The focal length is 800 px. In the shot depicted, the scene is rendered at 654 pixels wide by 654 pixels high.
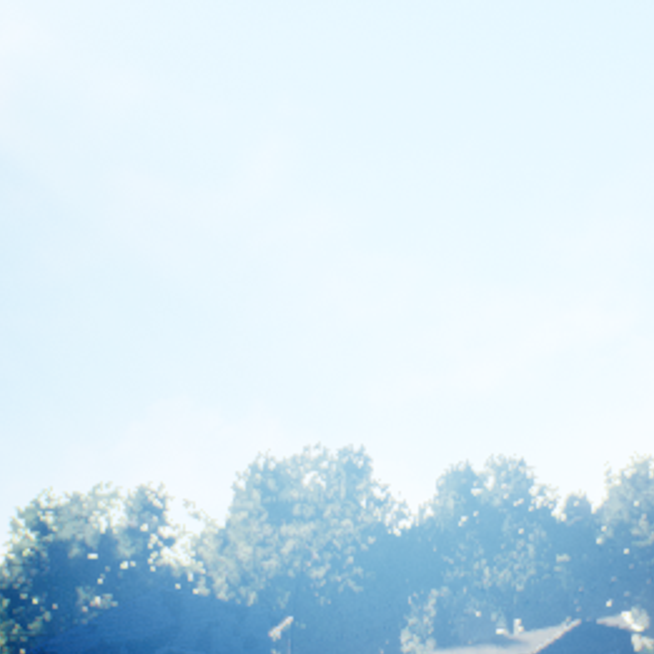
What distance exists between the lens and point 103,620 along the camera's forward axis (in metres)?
39.1

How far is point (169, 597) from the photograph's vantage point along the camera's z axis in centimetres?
4002

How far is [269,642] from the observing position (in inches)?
1570

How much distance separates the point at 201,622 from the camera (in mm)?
39750

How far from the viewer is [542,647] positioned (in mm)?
75457

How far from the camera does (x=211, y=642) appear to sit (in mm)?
39440

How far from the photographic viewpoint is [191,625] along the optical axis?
130ft
